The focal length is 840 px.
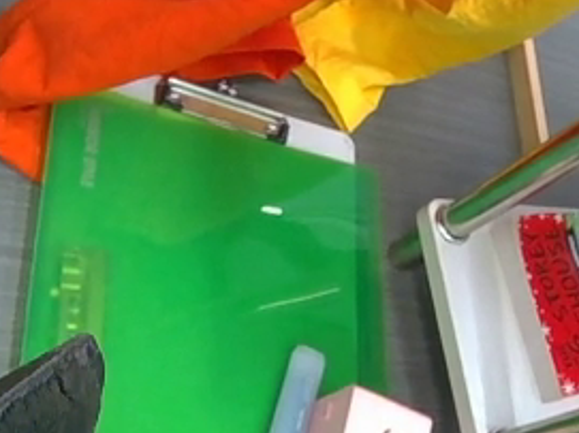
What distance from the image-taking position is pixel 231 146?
1.944 feet

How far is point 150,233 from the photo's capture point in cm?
53.7

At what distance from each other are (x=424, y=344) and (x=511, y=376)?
0.257 feet

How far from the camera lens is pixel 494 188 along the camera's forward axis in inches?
20.95

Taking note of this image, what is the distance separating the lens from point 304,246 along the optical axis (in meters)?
0.59

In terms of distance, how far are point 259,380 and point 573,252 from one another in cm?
24.6

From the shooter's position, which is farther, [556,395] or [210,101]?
[210,101]

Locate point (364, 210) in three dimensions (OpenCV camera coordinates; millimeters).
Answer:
(57, -4, 630)

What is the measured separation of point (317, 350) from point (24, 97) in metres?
0.23

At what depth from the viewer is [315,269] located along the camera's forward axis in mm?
587

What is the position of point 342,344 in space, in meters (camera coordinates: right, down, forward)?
(0.037, 0.088, 0.574)

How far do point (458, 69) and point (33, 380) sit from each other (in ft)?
2.19

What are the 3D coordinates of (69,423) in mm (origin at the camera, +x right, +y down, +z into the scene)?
(-35, 33, 136)

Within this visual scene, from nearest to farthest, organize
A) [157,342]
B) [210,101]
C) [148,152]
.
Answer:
[157,342]
[148,152]
[210,101]

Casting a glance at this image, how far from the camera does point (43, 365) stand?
5.25 inches

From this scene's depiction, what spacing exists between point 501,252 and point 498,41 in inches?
5.84

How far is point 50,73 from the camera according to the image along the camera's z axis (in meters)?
0.47

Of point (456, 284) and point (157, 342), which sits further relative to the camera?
point (456, 284)

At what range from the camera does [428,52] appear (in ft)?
2.06

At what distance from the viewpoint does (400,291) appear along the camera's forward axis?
61.9 cm

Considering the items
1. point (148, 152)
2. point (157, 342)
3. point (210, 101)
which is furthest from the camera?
point (210, 101)

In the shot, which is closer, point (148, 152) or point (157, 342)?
point (157, 342)

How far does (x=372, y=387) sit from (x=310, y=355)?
5.7cm
